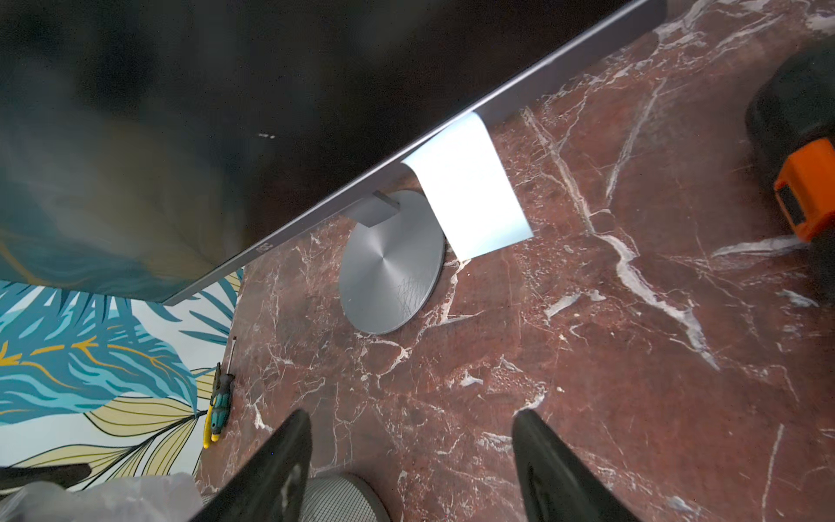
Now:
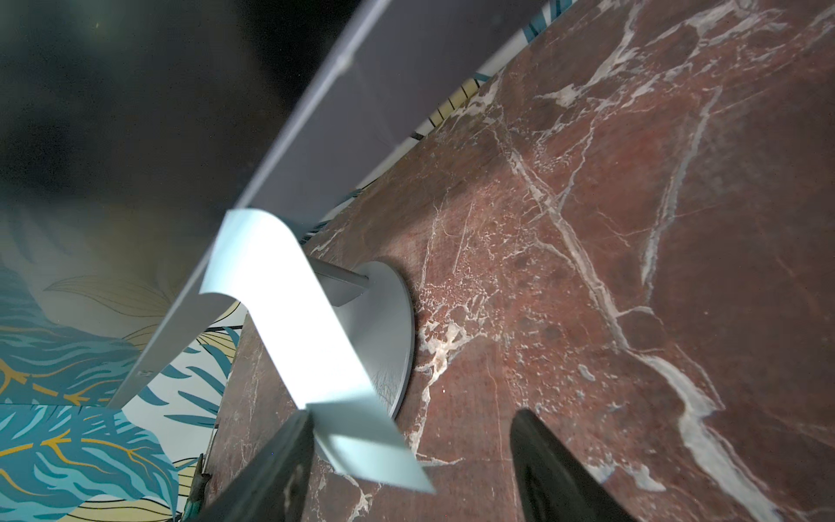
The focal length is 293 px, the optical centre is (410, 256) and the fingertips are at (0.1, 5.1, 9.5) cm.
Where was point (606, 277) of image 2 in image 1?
[585, 194]
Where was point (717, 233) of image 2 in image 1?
[650, 166]
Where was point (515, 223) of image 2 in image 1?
[525, 161]
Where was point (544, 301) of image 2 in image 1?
[544, 211]
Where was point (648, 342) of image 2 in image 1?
[606, 228]
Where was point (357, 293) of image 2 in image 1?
[390, 215]
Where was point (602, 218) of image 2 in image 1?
[586, 157]
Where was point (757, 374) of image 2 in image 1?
[656, 237]
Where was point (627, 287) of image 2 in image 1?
[597, 199]
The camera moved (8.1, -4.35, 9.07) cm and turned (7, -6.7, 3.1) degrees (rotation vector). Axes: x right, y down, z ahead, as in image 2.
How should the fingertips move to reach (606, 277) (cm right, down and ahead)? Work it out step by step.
Same point in image 1: (585, 194)
Lens distortion: small, but non-square pixels can throw off triangulation
Depth by eye ≈ 17.3 cm
Right of the camera = (x − centre x) × depth ÷ focal length = (606 − 410) × 17.3 ÷ 293 = 11.6 cm
Down from the camera = (y − centre y) × depth ÷ focal length = (277 − 256) × 17.3 ÷ 293 = 1.2 cm
Offset = (right, down, depth) − fingertips = (11.6, 1.2, 17.3) − (0.1, 5.1, 9.5) = (11.5, -3.9, 7.8) cm
Between the fingers? no
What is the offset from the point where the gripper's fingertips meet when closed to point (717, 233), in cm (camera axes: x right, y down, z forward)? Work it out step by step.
Same point in image 1: (650, 166)
Lens distortion: small, but non-square pixels can throw off triangulation
Depth by eye ≈ 14.4 cm
Right of the camera = (x − centre x) × depth ÷ focal length = (717 − 410) × 14.4 ÷ 293 = 15.1 cm
Down from the camera = (y − centre y) × depth ÷ focal length = (233 − 256) × 14.4 ÷ 293 = -1.1 cm
Offset = (right, down, depth) − fingertips = (15.1, -1.1, 14.4) − (0.1, 5.1, 9.5) = (15.0, -6.2, 4.9) cm
Between the fingers? no
